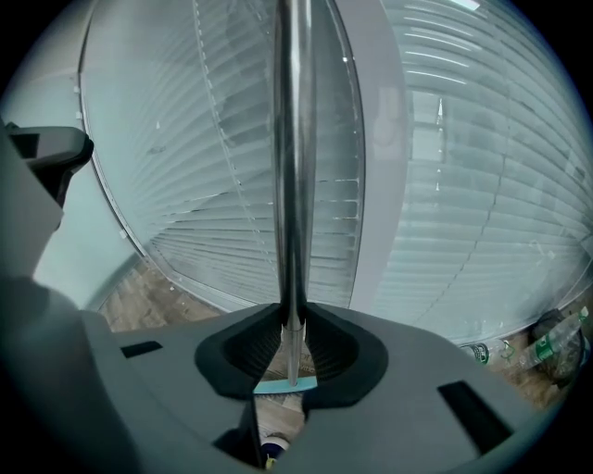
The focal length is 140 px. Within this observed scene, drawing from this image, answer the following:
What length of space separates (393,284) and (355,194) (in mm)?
166

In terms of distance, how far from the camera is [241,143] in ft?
0.451

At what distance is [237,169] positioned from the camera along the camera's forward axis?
161mm

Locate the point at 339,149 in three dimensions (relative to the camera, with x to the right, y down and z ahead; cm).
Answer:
(4.0, -7.8, 11.3)

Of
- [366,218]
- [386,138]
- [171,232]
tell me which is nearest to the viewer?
[386,138]

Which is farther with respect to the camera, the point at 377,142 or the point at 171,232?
the point at 171,232

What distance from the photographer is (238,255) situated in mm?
288

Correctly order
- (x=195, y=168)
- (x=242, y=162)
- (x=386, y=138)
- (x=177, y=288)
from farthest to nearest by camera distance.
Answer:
(x=177, y=288) → (x=195, y=168) → (x=242, y=162) → (x=386, y=138)

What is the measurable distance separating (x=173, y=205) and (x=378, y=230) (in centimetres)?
39.2

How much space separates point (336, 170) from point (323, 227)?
0.223 feet

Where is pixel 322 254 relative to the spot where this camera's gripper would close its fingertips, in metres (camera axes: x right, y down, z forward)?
(0.046, -0.025, 0.086)

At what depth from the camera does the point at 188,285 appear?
0.635 meters

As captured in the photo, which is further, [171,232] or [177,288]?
[177,288]

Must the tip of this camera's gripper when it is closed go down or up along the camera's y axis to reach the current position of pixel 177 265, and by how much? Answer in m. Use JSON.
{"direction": "down", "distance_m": 0.100}

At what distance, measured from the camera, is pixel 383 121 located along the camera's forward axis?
72 mm

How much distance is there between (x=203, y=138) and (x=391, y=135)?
20.9 centimetres

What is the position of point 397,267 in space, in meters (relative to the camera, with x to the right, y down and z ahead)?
(0.144, 0.046, 0.170)

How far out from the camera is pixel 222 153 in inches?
5.97

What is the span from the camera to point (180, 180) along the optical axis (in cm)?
20.4

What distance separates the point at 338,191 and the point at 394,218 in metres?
0.060

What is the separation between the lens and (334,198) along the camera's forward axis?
144 millimetres

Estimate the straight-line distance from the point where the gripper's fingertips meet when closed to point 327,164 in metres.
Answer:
0.128

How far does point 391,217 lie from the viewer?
0.112 metres

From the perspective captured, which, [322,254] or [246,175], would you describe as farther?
[322,254]

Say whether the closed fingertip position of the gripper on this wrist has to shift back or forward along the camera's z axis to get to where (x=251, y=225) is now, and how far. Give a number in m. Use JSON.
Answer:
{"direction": "forward", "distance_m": 0.111}

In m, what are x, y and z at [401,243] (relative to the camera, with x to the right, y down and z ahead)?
(0.131, 0.011, 0.149)

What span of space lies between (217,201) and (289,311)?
200 millimetres
